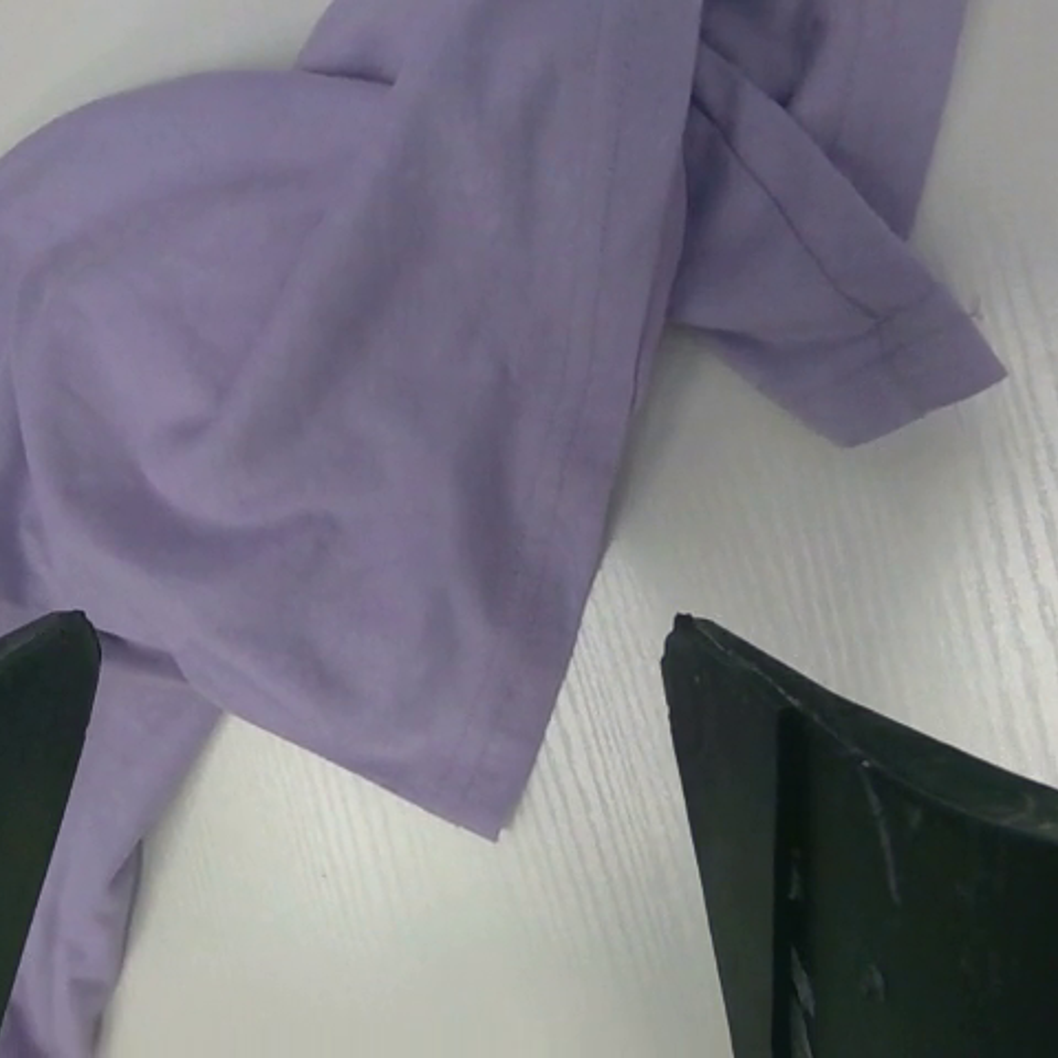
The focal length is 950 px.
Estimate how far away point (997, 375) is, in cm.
18.9
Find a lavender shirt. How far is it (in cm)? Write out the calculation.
Location: (210, 402)
Endpoints: (126, 95), (562, 674)
Size in pixels = √((562 - 126)² + (674 - 95)²) = 725 px
Actual size ≈ 20.9 cm
Depth = focal length · actual size / size in pixels = 950 · 20.9 / 725 = 27.4 cm
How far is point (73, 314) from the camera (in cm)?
26.9
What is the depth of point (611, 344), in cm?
21.2
